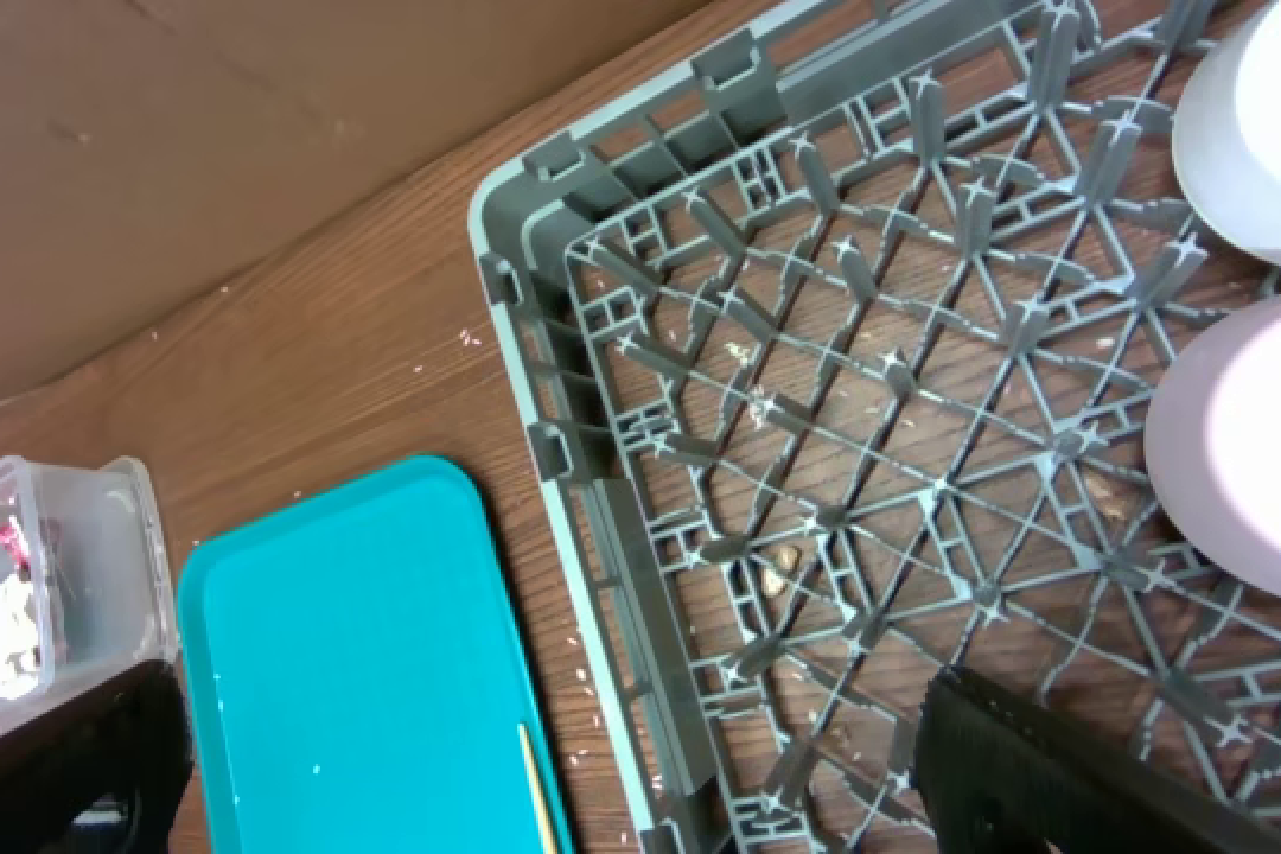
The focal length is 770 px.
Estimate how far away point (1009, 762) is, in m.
0.076
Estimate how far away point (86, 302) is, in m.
0.637
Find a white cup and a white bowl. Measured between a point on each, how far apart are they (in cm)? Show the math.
White cup: at (1258, 119), depth ≈ 26.7 cm
White bowl: at (1246, 451), depth ≈ 25.7 cm
Offset in the image plane ≈ 11.7 cm
Depth offset = 26.7 - 25.7 = 1.0 cm
Straight-line distance = sqrt(offset in the image plane^2 + depth offset^2) = sqrt(11.7^2 + 1.0^2) = 11.7 cm
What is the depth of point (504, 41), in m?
0.462
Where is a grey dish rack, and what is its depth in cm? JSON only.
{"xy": [795, 428], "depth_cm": 40.7}
